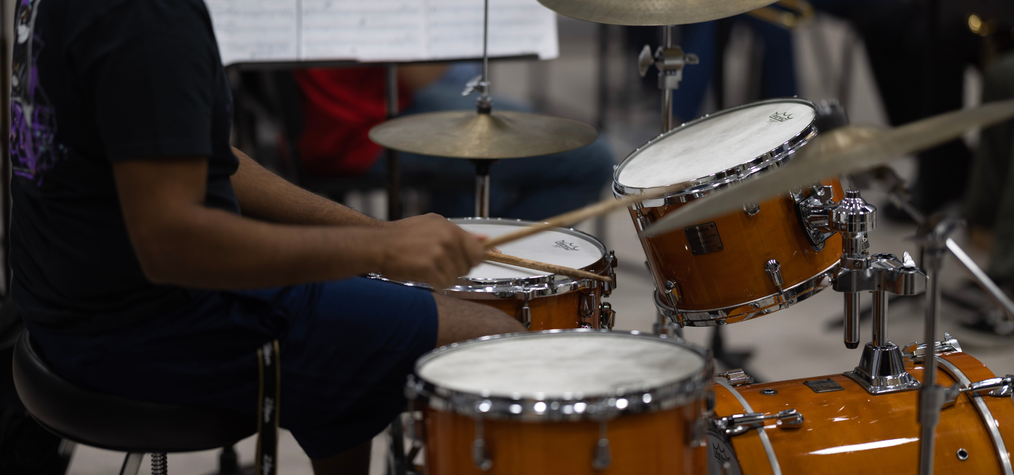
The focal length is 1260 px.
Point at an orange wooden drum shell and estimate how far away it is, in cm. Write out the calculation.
Pixel: (738, 255)
Edge pixels: (651, 269), (839, 237)
Apparent size = sqrt((839 - 651)^2 + (269 - 237)^2) = 191 px
Real size ≈ 30.0 cm
Distance = focal length * real size / apparent size = 1260 * 30.0 / 191 = 197.9 cm
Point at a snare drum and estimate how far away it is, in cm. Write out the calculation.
Pixel: (541, 285)
Edge pixels: (372, 275), (611, 291)
Apparent size = sqrt((611 - 372)^2 + (291 - 275)^2) = 240 px
Real size ≈ 36.9 cm
Distance = focal length * real size / apparent size = 1260 * 36.9 / 240 = 193.7 cm
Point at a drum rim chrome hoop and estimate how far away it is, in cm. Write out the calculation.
Pixel: (557, 404)
Edge pixels: (407, 392), (712, 383)
Apparent size = sqrt((712 - 407)^2 + (392 - 383)^2) = 305 px
Real size ≈ 35.5 cm
Distance = focal length * real size / apparent size = 1260 * 35.5 / 305 = 146.7 cm
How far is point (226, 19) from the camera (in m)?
2.547
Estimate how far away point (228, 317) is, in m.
1.684
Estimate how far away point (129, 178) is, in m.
1.496
